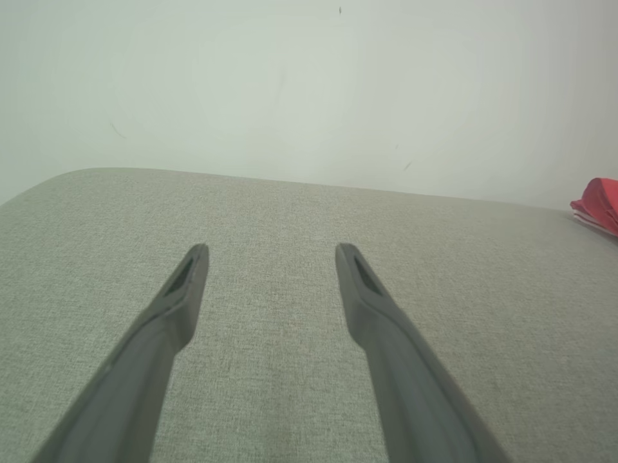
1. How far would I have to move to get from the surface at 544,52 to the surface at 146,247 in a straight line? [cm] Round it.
73 centimetres
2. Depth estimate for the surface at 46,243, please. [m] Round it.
0.26 metres
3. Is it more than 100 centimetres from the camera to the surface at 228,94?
no
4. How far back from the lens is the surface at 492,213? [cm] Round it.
47 centimetres
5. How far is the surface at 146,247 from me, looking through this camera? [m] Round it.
0.27 metres
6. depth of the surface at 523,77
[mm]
607 millimetres
